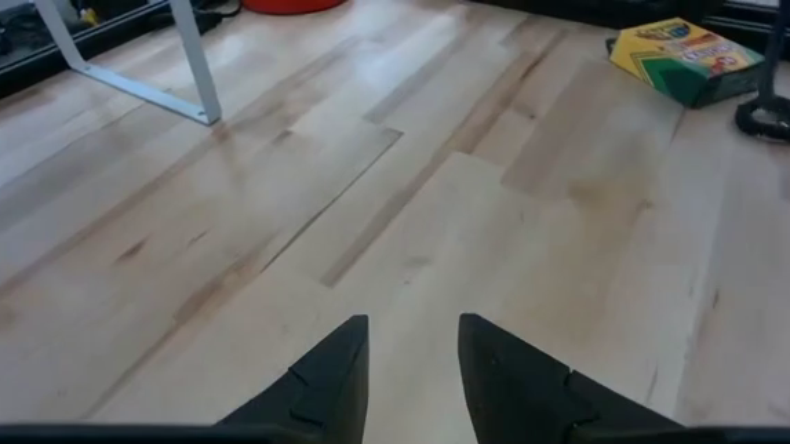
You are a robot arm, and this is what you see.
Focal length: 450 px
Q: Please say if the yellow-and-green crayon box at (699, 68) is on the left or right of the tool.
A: Right
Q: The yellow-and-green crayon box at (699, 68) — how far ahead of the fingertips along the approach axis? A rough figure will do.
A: 0.29 m
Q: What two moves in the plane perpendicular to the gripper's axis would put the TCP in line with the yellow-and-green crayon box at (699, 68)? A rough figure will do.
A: Right 0.25 m / up 0.07 m
